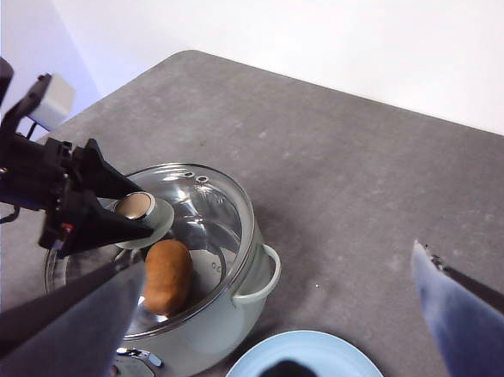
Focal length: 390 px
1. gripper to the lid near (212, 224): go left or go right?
Left.
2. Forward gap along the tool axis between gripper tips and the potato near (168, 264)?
275 millimetres.
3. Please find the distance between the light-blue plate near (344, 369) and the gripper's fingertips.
365 millimetres.
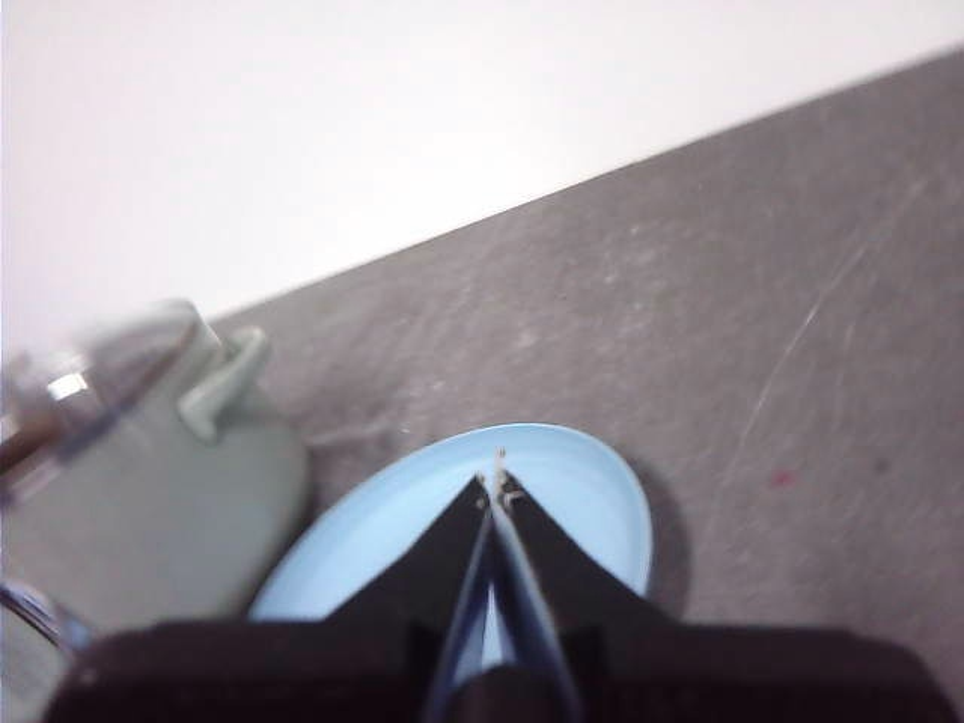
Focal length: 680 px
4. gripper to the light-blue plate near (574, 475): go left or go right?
Right.
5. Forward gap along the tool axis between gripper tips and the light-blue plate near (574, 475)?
174 millimetres.
